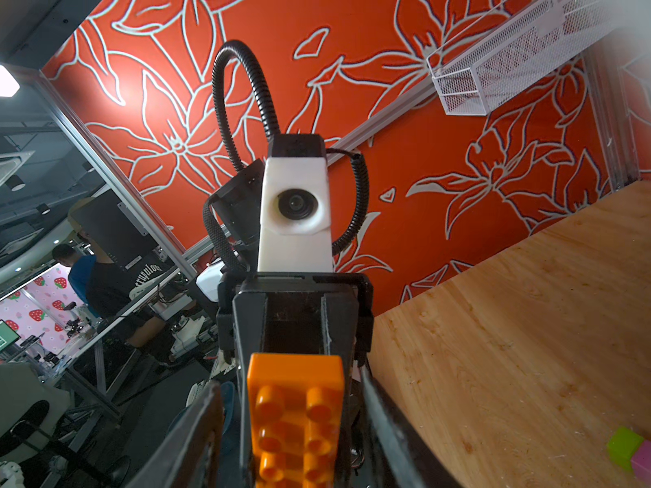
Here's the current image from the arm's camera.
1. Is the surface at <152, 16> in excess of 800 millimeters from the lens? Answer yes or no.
no
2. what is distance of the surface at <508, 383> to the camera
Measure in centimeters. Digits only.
51.4
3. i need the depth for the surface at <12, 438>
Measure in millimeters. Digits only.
1596
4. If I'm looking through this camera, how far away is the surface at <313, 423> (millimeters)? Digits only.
87
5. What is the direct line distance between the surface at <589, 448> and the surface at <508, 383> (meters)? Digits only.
0.112
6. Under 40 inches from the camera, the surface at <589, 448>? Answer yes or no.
yes
